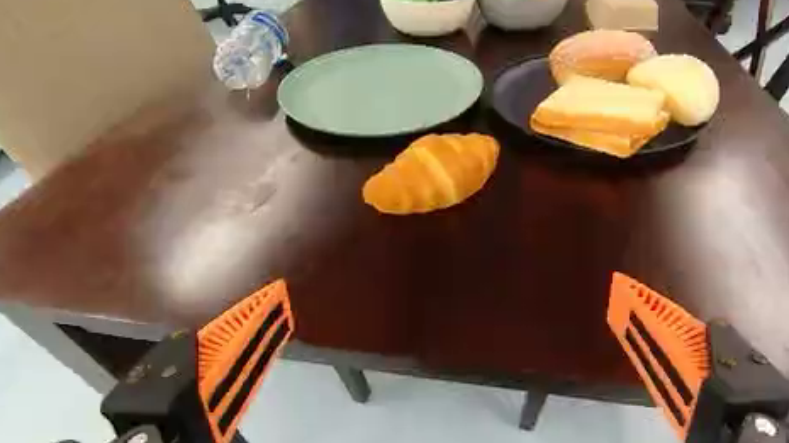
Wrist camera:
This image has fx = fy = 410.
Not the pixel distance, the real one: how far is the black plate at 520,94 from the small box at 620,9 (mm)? 246 mm
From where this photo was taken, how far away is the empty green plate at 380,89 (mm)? 532 mm
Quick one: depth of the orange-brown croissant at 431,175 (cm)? 34.3 cm
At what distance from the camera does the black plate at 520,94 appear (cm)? 51.3 cm
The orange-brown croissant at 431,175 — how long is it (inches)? 4.6 in
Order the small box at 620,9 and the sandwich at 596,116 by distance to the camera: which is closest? the sandwich
